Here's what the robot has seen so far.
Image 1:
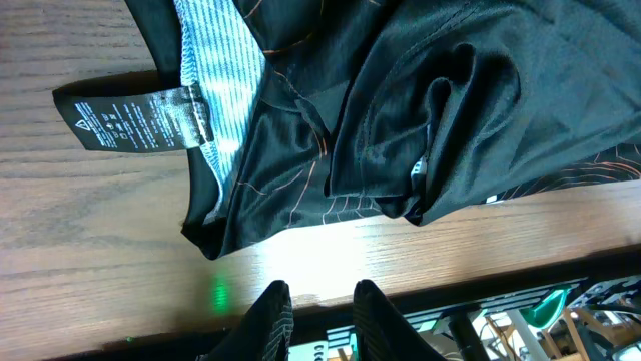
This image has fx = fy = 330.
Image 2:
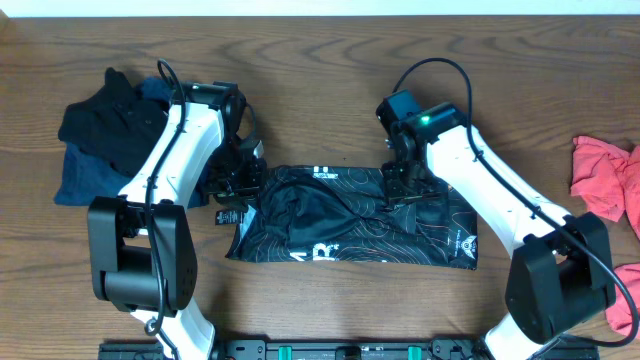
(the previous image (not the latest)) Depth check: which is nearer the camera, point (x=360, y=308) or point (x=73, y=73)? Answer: Point (x=360, y=308)
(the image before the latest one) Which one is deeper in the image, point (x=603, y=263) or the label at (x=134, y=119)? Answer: Point (x=603, y=263)
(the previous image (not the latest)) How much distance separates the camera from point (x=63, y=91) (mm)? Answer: Roughly 126 mm
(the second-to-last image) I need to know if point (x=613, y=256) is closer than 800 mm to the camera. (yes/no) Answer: Yes
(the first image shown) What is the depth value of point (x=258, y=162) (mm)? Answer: Roughly 165 mm
